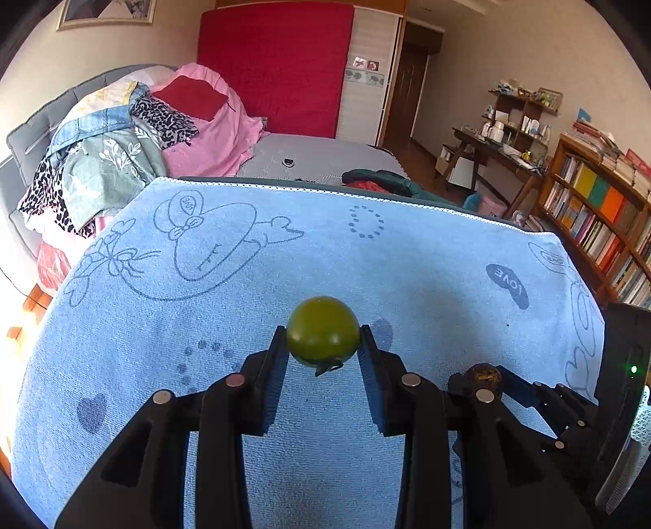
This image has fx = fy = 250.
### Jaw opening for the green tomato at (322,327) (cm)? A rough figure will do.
3 cm or so.

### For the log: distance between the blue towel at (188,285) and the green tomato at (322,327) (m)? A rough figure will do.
It comes to 0.15 m.

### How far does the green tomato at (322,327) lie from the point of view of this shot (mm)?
Close to 106 mm.

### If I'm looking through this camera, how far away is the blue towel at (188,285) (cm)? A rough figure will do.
Depth: 20 cm.

